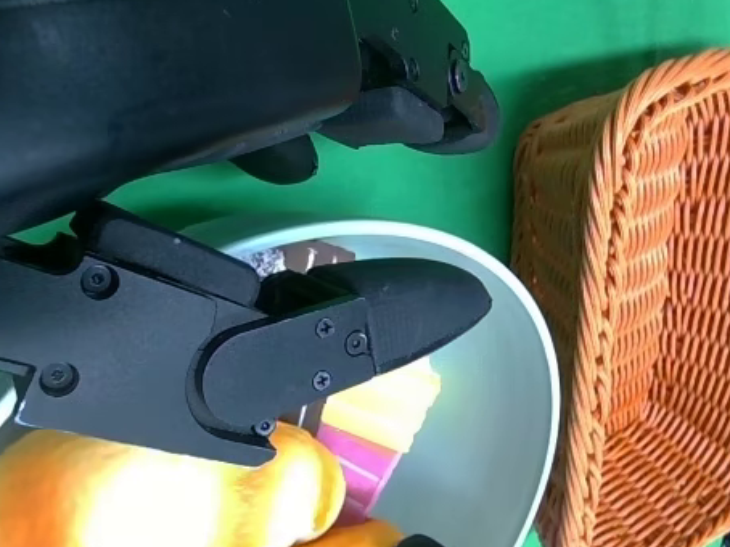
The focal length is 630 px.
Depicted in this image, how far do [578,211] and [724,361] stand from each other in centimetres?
21.3

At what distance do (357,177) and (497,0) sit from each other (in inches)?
3.79

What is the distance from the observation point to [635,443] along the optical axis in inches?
15.94

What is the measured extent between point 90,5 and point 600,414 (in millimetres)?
244

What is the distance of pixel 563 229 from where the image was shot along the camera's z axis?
25.9 centimetres

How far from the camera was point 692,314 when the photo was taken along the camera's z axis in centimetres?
38.3

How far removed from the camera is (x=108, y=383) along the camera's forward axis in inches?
4.06

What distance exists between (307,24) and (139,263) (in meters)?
0.049

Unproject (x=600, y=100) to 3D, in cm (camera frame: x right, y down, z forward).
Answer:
(10.4, -7.6, 27.5)

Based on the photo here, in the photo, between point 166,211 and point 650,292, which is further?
point 650,292

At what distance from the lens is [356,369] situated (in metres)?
0.118

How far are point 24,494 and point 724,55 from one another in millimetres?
258

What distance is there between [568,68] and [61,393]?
0.270 metres

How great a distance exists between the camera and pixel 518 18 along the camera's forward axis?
273 millimetres

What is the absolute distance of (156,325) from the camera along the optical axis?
10.5cm

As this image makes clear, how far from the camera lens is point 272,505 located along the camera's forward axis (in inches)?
7.05

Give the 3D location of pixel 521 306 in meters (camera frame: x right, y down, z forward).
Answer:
(0.051, 0.011, 0.203)

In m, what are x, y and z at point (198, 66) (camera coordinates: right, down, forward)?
(-0.020, -0.025, 0.076)

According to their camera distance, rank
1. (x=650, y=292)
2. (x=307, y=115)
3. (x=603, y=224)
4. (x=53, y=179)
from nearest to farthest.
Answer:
1. (x=53, y=179)
2. (x=307, y=115)
3. (x=603, y=224)
4. (x=650, y=292)

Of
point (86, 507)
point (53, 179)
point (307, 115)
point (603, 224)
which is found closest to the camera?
point (53, 179)

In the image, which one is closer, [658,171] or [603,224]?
[603,224]

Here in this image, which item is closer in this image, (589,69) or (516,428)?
(516,428)

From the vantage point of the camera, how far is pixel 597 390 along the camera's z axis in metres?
0.251
